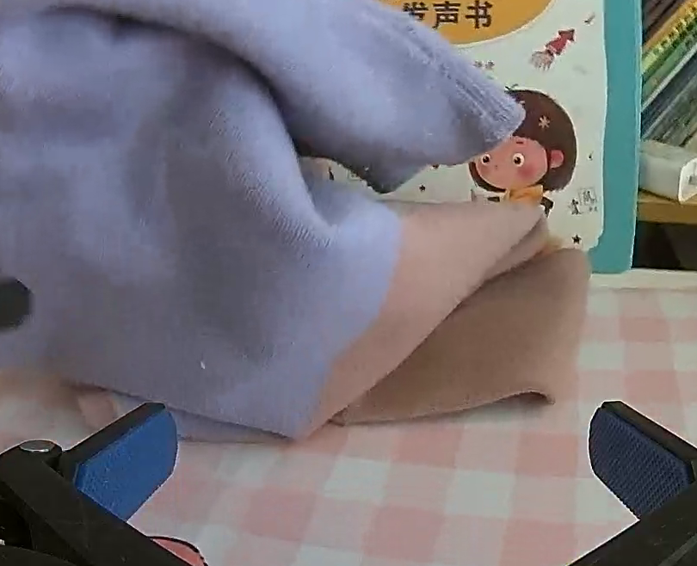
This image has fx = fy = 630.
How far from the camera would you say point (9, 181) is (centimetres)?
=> Around 21.0 cm.
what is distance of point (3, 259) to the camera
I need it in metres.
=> Around 0.237 m.
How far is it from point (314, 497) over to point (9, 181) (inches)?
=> Around 6.8 in.
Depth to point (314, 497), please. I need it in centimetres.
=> Around 25.9 cm.
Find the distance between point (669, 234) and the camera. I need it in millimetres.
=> Around 402 mm.
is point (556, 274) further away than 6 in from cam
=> Yes.
